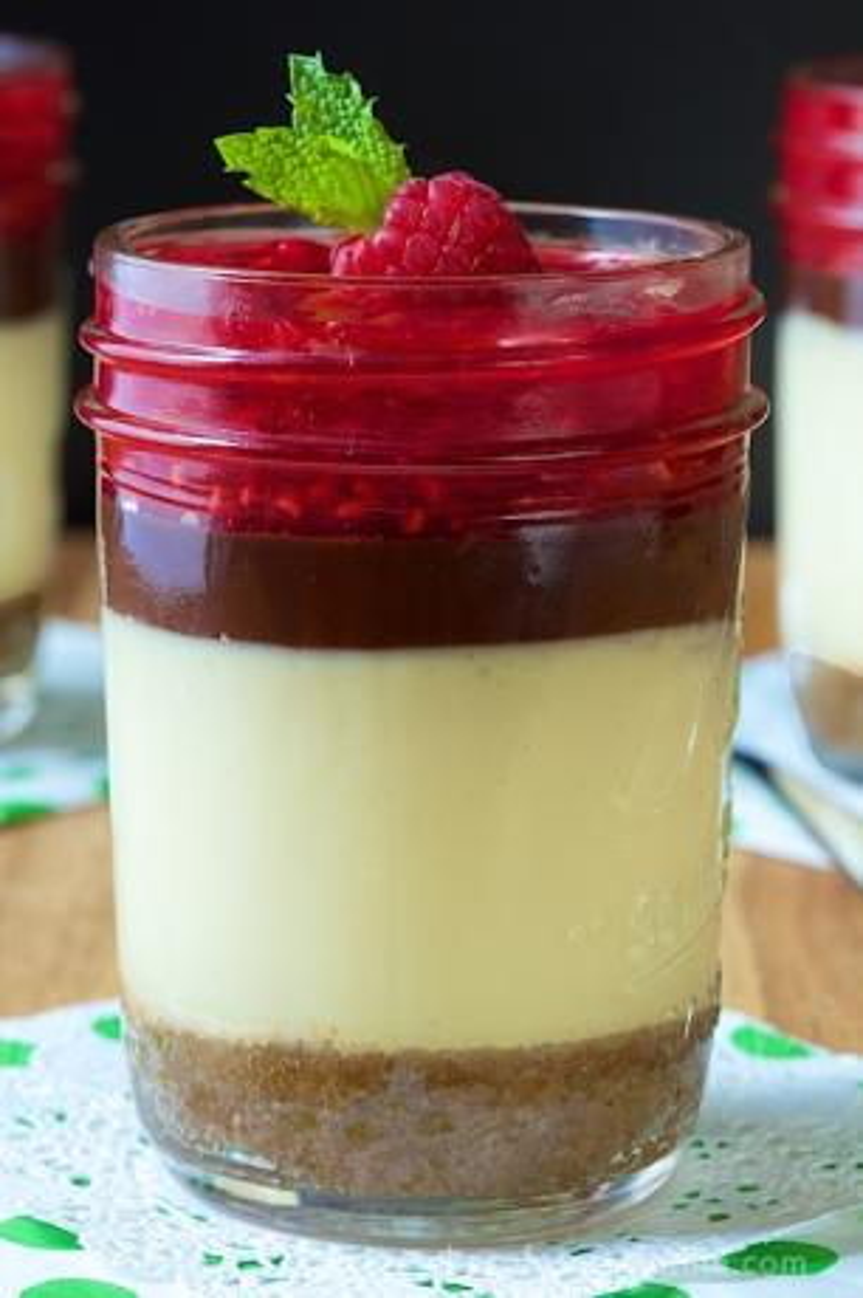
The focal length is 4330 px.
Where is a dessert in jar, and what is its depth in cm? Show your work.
Position in the image: (421, 687)
Opposite edges: (353, 86), (421, 1237)
Size in the image = √((421 - 353)² + (1237 - 86)²) = 1153 px
Physical size ≈ 12.1 cm
Distance = focal length · physical size / size in the image = 4330 · 12.1 / 1153 = 45.4 cm
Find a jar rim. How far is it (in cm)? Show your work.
Position in the image: (537, 213)
Opposite edges: (97, 241), (745, 246)
Size in the image = √((745 - 97)² + (246 - 241)²) = 648 px
Physical size ≈ 7.1 cm
Distance = focal length · physical size / size in the image = 4330 · 7.1 / 648 = 47.4 cm
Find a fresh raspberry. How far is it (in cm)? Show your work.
Position in the image: (441, 232)
Opposite edges: (334, 249), (520, 227)
Size in the image = √((520 - 334)² + (249 - 227)²) = 187 px
Physical size ≈ 1.9 cm
Distance = focal length · physical size / size in the image = 4330 · 1.9 / 187 = 44.0 cm
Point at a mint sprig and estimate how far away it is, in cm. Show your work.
Position in the image: (322, 150)
Opposite edges: (258, 128), (390, 196)
Size in the image = √((390 - 258)² + (196 - 128)²) = 148 px
Physical size ≈ 1.6 cm
Distance = focal length · physical size / size in the image = 4330 · 1.6 / 148 = 46.8 cm
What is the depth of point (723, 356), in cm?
46.0
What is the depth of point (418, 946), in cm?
45.6
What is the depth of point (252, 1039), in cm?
46.4
